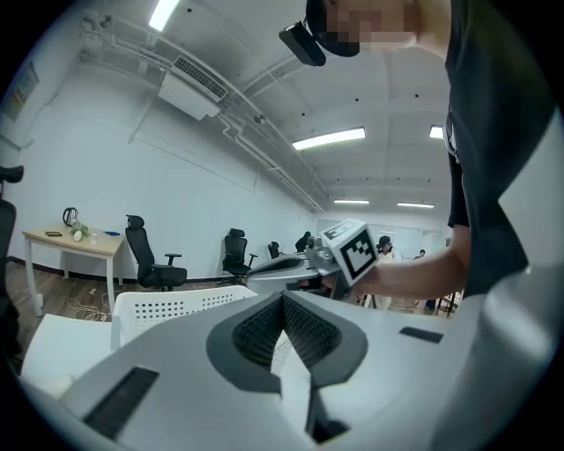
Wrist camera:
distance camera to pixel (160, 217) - 5.4 ft
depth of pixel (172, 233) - 5.9 ft
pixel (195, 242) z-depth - 7.0 ft
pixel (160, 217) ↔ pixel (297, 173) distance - 12.6 ft
